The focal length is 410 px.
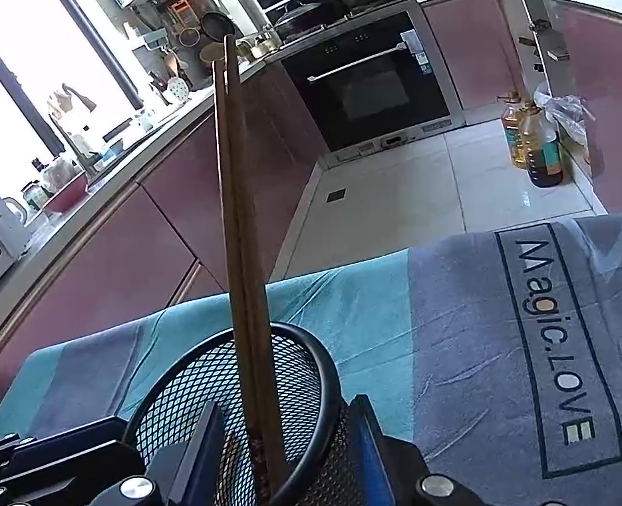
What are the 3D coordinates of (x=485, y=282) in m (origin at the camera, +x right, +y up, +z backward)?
(0.106, -0.015, -0.232)

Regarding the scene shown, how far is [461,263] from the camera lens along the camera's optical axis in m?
0.251

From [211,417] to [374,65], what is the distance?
7.411ft

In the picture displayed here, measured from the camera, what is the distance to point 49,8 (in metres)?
1.661

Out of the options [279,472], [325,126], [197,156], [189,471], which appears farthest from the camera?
[325,126]

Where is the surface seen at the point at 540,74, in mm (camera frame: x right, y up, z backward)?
(991, 801, -1450)

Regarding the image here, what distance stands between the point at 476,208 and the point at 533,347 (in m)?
1.494

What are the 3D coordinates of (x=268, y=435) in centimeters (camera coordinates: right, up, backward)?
(-1.2, -5.1, -10.6)

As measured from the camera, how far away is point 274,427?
0.108m

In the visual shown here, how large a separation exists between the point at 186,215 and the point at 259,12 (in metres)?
1.895

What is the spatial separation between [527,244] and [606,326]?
77mm

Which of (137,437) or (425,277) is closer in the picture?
(137,437)

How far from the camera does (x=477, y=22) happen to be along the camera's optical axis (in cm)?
175.0

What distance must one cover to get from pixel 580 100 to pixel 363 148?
1475 mm

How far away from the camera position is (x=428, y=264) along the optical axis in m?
0.263

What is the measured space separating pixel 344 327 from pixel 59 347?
41.2 centimetres

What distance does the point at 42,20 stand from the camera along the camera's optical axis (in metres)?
1.611

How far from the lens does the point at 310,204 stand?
2.224 metres

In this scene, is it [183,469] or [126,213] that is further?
[126,213]

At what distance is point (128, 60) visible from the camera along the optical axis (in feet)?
6.678

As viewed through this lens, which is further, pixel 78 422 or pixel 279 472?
pixel 78 422

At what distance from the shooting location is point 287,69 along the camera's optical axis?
2161 millimetres

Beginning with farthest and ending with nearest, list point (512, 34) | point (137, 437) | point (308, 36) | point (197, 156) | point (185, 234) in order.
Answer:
point (308, 36)
point (512, 34)
point (197, 156)
point (185, 234)
point (137, 437)
